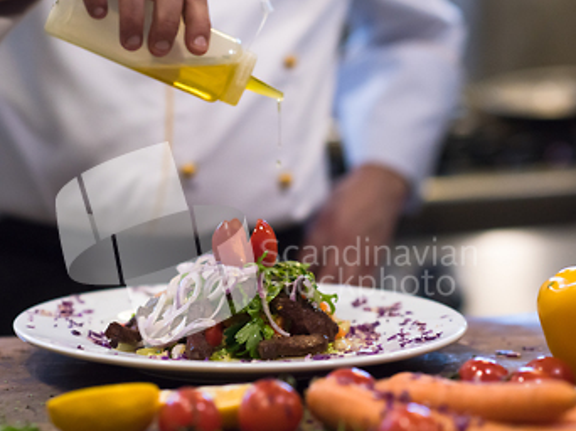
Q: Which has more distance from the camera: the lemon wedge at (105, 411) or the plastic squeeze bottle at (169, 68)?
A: Looks like the plastic squeeze bottle.
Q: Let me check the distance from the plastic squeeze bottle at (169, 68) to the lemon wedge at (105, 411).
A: Estimated: 0.275m.
